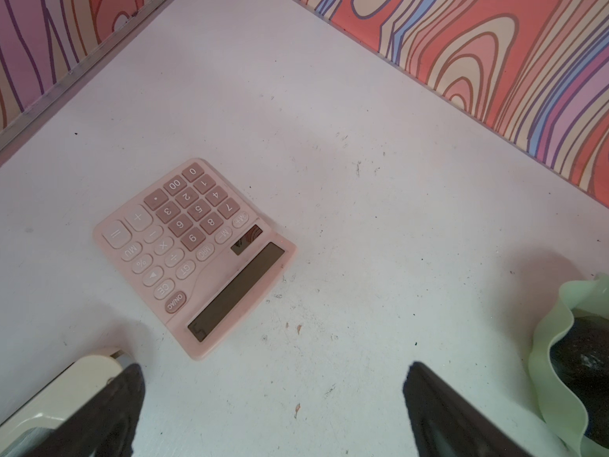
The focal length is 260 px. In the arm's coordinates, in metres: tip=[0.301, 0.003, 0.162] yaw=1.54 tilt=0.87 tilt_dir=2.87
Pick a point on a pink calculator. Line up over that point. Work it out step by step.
Pink calculator: at (193, 253)
Spot straight below the gripper: (222, 358)
Error right in the picture ~ -0.032 m
Error up in the picture ~ 0.080 m
Picture right, in the arm's axes = (cos(yaw), sin(yaw)) = (cos(1.54), sin(1.54)) = (0.031, 1.000)
Picture up, in the arm's axes = (-sin(yaw), cos(yaw)) = (-1.000, 0.031)
Move = error right * picture right + error up * picture up = -0.032 * (0.031, 1.000) + 0.080 * (-1.000, 0.031) = (-0.081, -0.030) m
Target = tip + move = (0.301, 0.003) + (-0.081, -0.030) = (0.220, -0.027) m
Length of the move = sqrt((-0.081)**2 + (-0.030)**2) = 0.086 m
Lined up before moving (within 0.02 m)? 0.086 >= 0.02, so no
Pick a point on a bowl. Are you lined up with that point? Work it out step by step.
Bowl: at (549, 338)
Spot straight below the gripper: (222, 358)
Error right in the picture ~ 0.325 m
Error up in the picture ~ 0.013 m
Picture right, in the arm's axes = (cos(yaw), sin(yaw)) = (cos(1.54), sin(1.54)) = (0.031, 1.000)
Picture up, in the arm's axes = (-sin(yaw), cos(yaw)) = (-1.000, 0.031)
Move = error right * picture right + error up * picture up = 0.325 * (0.031, 1.000) + 0.013 * (-1.000, 0.031) = (-0.003, 0.325) m
Target = tip + move = (0.301, 0.003) + (-0.003, 0.325) = (0.298, 0.328) m
Length of the move = sqrt((-0.003)**2 + 0.325**2) = 0.325 m
Lined up (within 0.02 m)? 0.325 >= 0.02, so no
